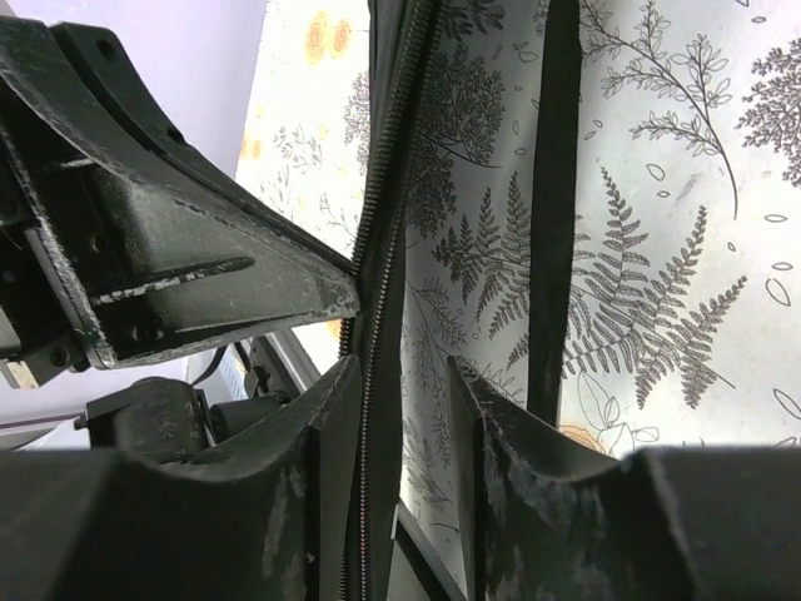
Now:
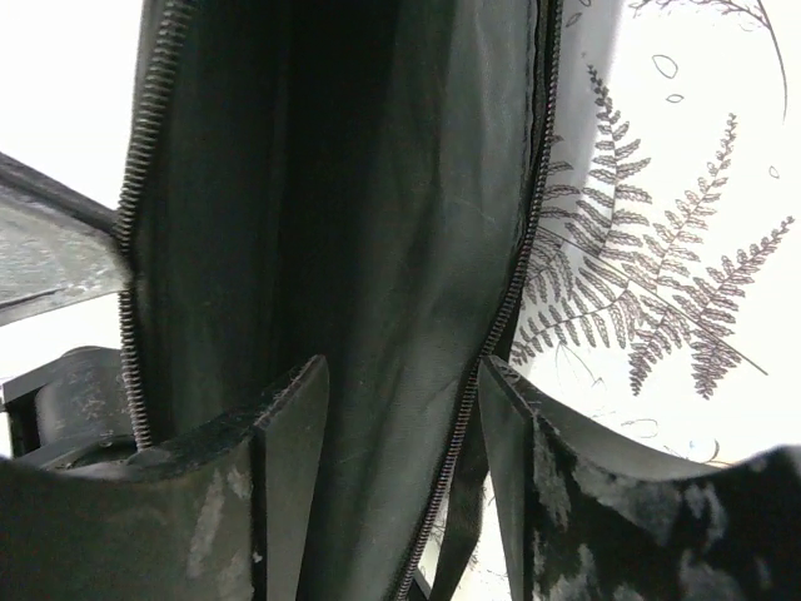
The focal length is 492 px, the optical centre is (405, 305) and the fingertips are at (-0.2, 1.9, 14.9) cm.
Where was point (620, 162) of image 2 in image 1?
[625, 235]
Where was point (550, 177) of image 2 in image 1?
[574, 244]
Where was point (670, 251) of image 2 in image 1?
[663, 299]
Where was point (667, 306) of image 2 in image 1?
[662, 340]
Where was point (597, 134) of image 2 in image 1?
[608, 215]
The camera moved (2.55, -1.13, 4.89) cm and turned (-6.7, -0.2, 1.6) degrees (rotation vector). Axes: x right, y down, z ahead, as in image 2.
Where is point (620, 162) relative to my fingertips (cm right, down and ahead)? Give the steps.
In image 1: (625, 235)
Lens distortion: small
Without the rotation = (625, 235) rotated by (6.7, 0.2, -1.6) degrees = (630, 168)
Shift in x = 630 − 620 = 10 px
Pixels from centre = 630 − 405 = 225 px
Depth = (focal length × move right − pixels from centre × move ahead) / shift = (492 × 2.55 − 225 × 4.89) / 10 = (1254.6 − 1100.25) / 10 = 154.35 / 10 = 15.4 cm
Right of the camera = (x − centre x) × depth / focal length = (620 − 405) × 15.4 / 492 = 6.7 cm
Down from the camera = (y − centre y) × depth / focal length = (162 − 305) × 15.4 / 492 = -4.5 cm
Offset = (right, down, depth) − fingertips = (6.7, -4.5, 15.4) − (-0.2, 1.9, 14.9) = (6.9, -6.4, 0.5) cm
If I closed now, would that point be between the fingertips? no
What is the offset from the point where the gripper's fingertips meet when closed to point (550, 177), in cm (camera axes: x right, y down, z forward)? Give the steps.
In image 1: (574, 244)
Lens distortion: small
Without the rotation = (574, 244) rotated by (6.7, 0.2, -1.6) degrees = (577, 179)
Shift in x = 577 − 550 = 27 px
Pixels from centre = 577 − 405 = 172 px
Depth = (focal length × move right − pixels from centre × move ahead) / shift = (492 × 2.55 − 172 × 4.89) / 27 = (1254.6 − 841.08) / 27 = 413.52 / 27 = 15.3 cm
Right of the camera = (x − centre x) × depth / focal length = (550 − 405) × 15.3 / 492 = 4.5 cm
Down from the camera = (y − centre y) × depth / focal length = (177 − 305) × 15.3 / 492 = -4.0 cm
Offset = (right, down, depth) − fingertips = (4.5, -4.0, 15.3) − (-0.2, 1.9, 14.9) = (4.7, -5.9, 0.4) cm
If I closed now, would that point be between the fingertips? no
